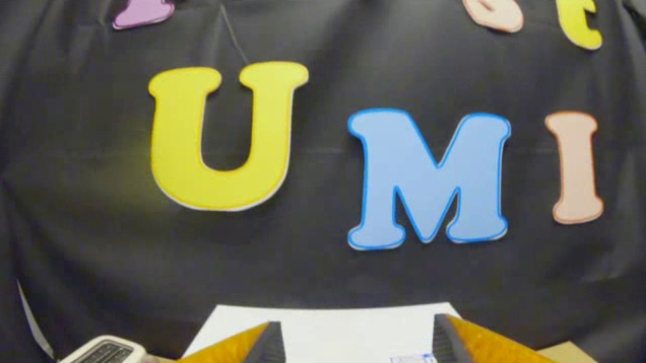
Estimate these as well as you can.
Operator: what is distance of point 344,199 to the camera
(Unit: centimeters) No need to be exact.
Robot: The depth is 63 cm.
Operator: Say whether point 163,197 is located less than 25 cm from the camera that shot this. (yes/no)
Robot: no
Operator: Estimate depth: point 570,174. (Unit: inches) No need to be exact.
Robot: About 24 in.
